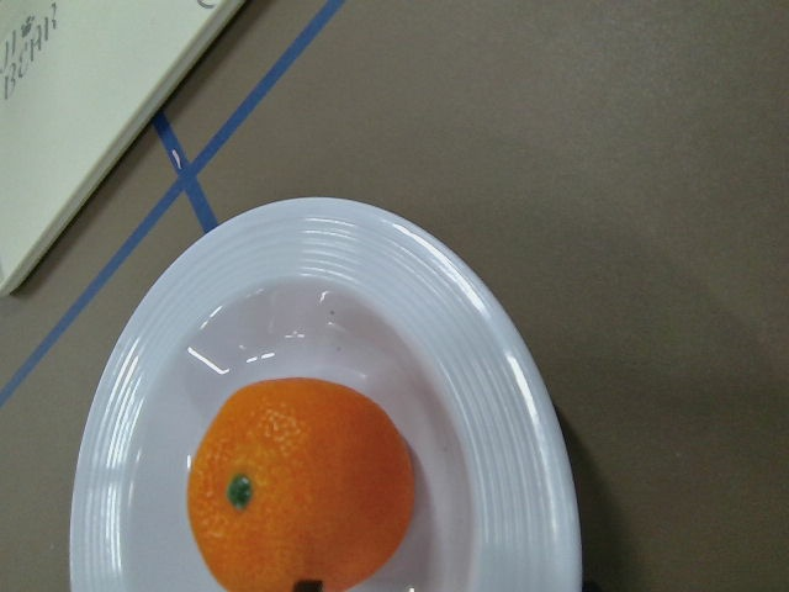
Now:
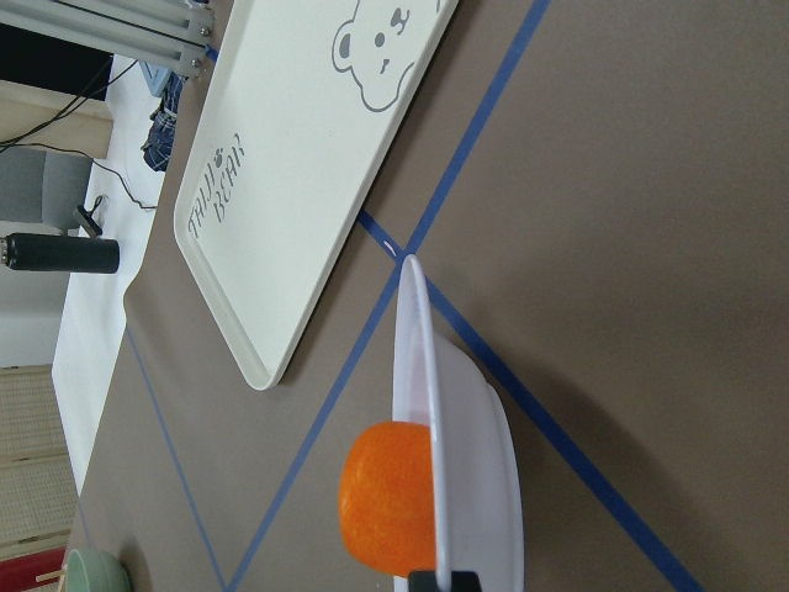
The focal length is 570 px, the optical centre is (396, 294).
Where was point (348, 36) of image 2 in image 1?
out of view
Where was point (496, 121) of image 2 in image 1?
[320, 43]
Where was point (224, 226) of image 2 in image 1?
[10, 105]
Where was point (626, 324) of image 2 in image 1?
hidden
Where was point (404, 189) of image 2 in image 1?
[210, 97]
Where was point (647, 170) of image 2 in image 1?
[445, 122]
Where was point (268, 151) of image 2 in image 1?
[82, 29]
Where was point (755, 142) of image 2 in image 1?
[546, 112]
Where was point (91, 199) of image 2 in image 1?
out of view
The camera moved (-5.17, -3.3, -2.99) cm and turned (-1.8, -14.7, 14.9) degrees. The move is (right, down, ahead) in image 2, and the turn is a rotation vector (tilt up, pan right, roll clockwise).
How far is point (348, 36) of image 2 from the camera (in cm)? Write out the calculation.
Same point in image 1: out of view, so can't triangulate
Depth by eye ≈ 40.6 cm
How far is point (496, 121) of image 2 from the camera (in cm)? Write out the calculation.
Same point in image 1: (320, 43)
Lens distortion: small
Without the rotation = (320, 43) rotated by (1.8, 14.7, -14.9) degrees = (401, 35)
Shift in x = 401 - 496 = -95 px
Pixels from centre = 401 - 396 = 5 px
Depth = (focal length × move right - pixels from centre × move ahead) / shift = (570 × (-5.17) - 5 × (-2.99)) / (-95) = (-2946.9 - (-14.95)) / (-95) = -2931.95 / (-95) = 30.9 cm
